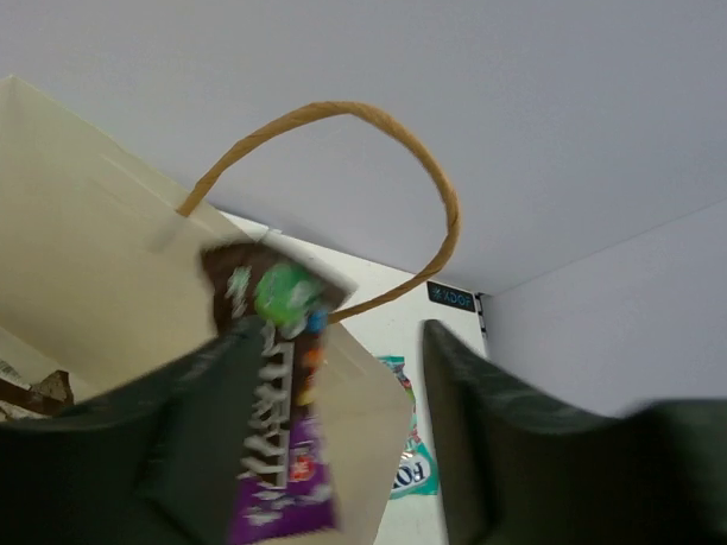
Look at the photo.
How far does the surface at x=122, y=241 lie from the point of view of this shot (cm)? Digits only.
22.3

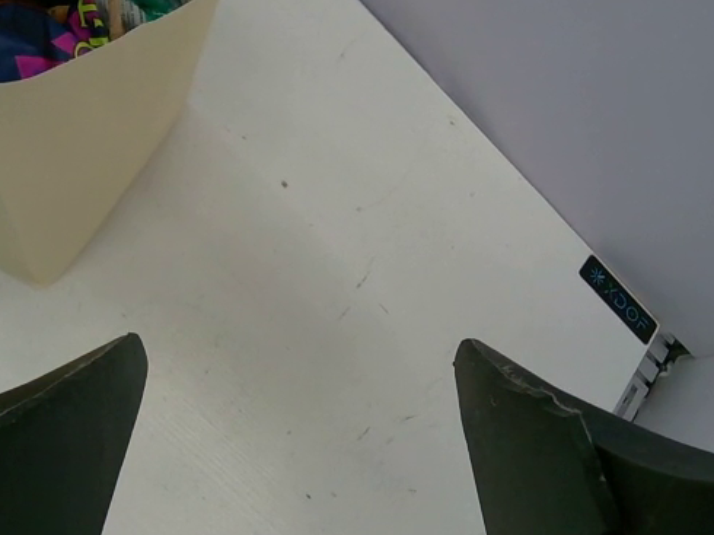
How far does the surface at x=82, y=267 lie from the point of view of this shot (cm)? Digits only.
43.0

